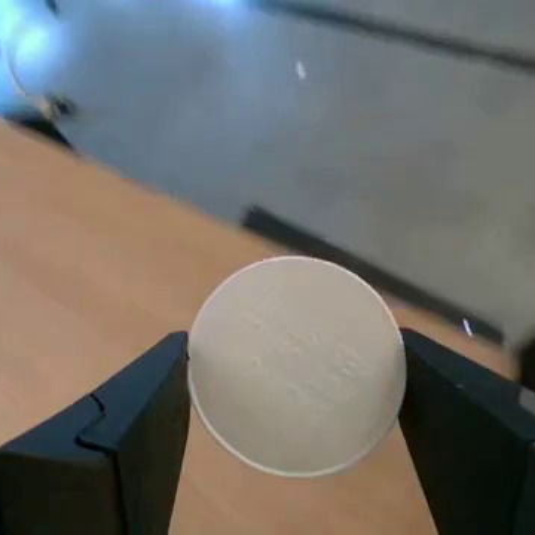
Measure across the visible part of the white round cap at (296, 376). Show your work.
Actual size: about 4.3 cm
Edge pixels: (296, 257), (296, 476)
Size in pixels = 476 - 257 = 219 px
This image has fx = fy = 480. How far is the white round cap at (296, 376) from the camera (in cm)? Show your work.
Distance from the camera = focal length * actual size / size in pixels = 480 * 4.3 / 219 = 9.4 cm
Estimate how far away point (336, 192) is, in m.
1.396
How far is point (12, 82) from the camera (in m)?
1.945
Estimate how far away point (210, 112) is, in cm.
165.2
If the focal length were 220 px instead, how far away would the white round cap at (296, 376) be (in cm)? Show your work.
Distance from the camera = focal length * actual size / size in pixels = 220 * 4.3 / 219 = 4.3 cm
